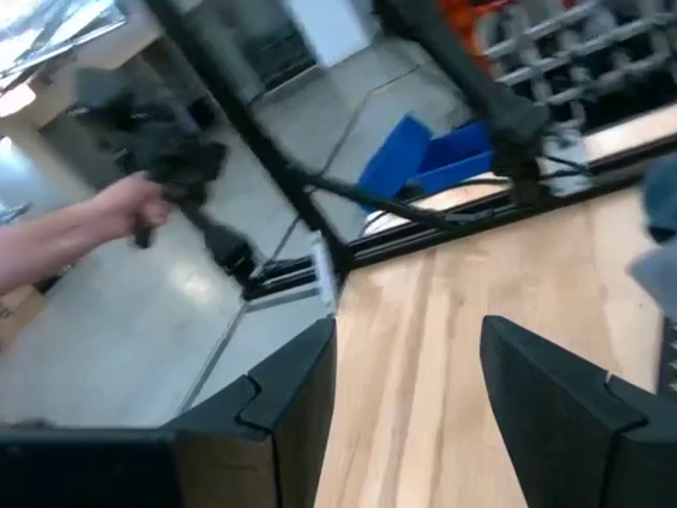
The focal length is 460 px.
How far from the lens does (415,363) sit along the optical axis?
62.1 centimetres

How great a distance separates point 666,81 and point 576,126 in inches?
16.04

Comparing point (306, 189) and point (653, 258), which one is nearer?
point (653, 258)

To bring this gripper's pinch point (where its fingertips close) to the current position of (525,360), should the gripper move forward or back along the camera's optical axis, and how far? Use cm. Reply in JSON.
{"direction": "back", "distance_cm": 2.8}

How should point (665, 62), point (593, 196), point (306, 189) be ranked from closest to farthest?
1. point (593, 196)
2. point (306, 189)
3. point (665, 62)

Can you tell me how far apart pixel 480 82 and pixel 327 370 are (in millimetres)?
646

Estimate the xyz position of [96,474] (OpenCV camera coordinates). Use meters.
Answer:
(-0.019, 0.018, 0.037)

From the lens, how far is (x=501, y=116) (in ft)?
2.090

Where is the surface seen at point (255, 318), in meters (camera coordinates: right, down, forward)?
(-0.486, 0.383, 2.745)

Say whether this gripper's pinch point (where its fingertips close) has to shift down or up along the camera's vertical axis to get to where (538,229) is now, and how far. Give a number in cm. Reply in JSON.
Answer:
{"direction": "up", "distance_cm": 5.7}

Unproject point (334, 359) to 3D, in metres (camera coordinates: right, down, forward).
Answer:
(-0.001, 0.023, 0.098)

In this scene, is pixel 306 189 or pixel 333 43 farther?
pixel 333 43

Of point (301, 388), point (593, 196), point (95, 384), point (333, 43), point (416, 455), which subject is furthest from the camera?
point (333, 43)

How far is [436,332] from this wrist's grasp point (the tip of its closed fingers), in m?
0.557

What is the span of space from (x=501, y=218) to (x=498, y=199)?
50mm

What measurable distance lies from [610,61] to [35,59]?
5.436 meters

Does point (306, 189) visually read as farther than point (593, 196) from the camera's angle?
Yes

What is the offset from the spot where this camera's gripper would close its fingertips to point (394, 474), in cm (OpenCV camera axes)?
(4.7, 23.0, 40.1)

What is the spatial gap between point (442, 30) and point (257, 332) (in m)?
2.205

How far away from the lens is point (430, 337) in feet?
2.103

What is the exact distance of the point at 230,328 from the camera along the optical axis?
2.816 metres

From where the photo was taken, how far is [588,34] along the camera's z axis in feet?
6.502

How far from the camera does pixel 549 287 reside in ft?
1.929

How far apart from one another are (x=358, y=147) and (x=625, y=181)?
3499 mm

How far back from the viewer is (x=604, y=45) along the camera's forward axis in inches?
77.45

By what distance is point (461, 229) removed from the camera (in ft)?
2.527

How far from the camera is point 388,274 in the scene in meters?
0.822
